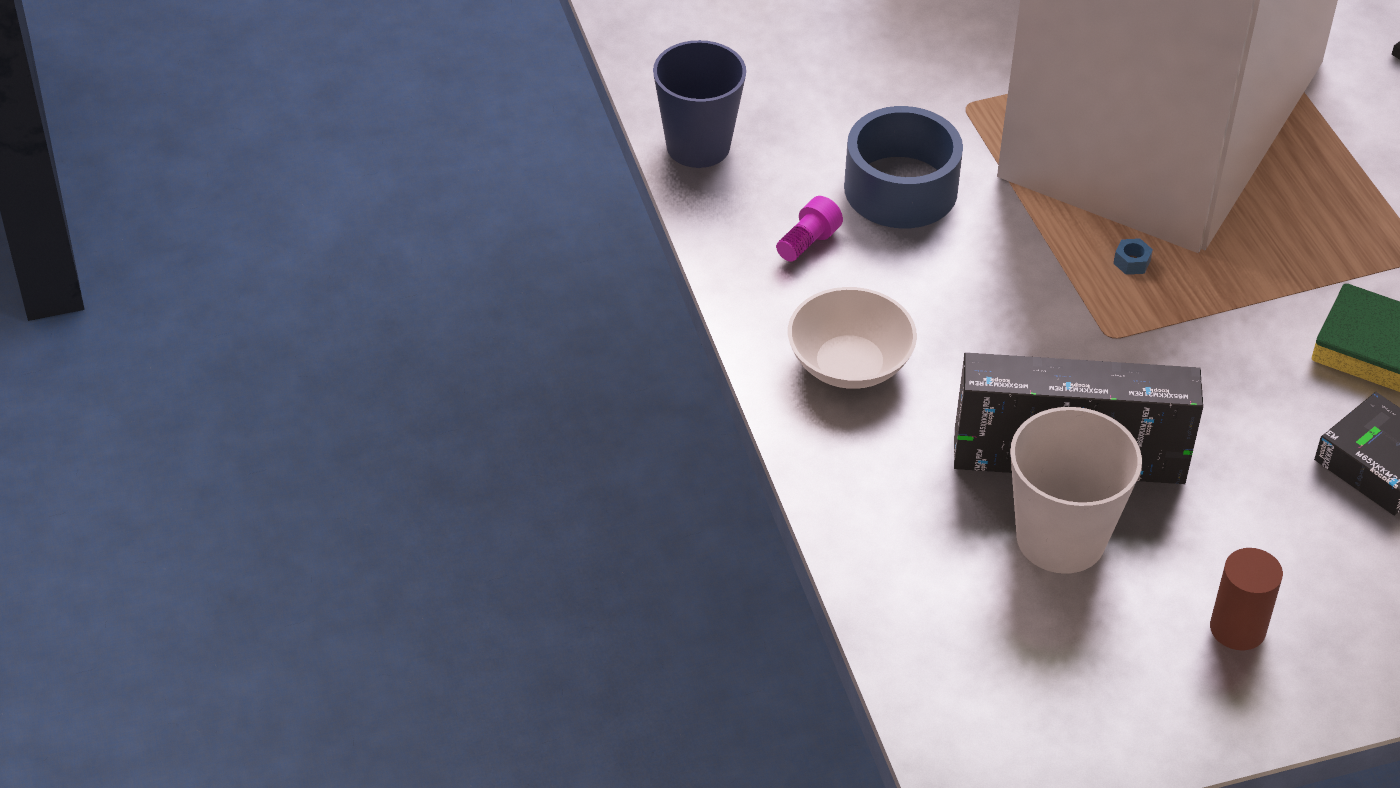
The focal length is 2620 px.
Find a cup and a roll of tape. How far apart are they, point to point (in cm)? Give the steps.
Cup: at (1072, 472), depth ≈ 185.9 cm
Roll of tape: at (907, 141), depth ≈ 211.6 cm
Difference in the image plane ≈ 27.7 cm
Depth difference = 211.6 − 185.9 = 25.7 cm
Straight-line distance = √(difference in the image plane² + depth difference²) = √(27.7² + 25.7²) = 37.8 cm
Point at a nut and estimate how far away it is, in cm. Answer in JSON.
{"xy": [1133, 250], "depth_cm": 205.1}
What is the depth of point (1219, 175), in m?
2.00
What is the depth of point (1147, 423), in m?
1.85
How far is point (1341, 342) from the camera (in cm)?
196.2
